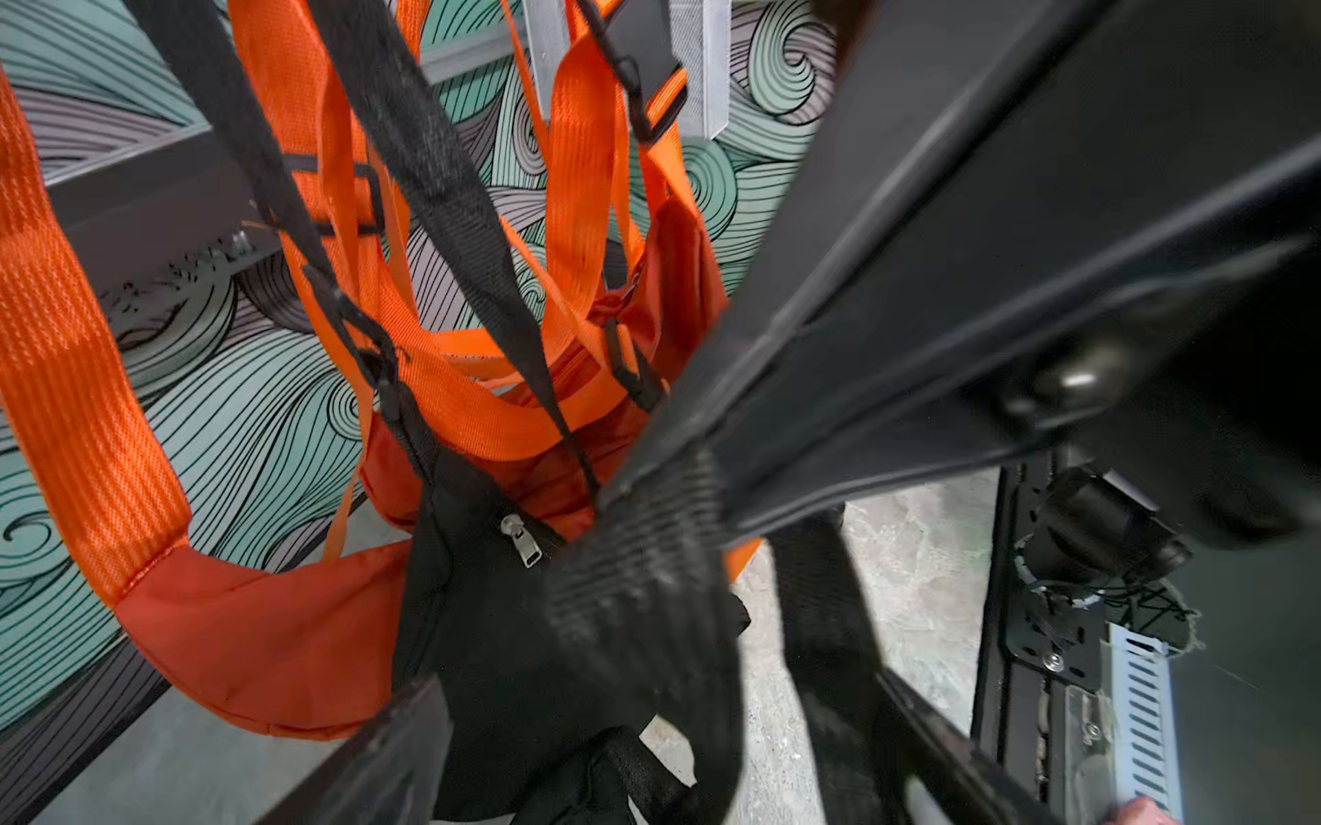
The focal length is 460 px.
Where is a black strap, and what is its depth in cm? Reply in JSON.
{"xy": [392, 98], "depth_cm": 12.9}
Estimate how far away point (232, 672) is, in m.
0.221
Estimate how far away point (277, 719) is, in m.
0.228
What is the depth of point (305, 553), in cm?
61.2
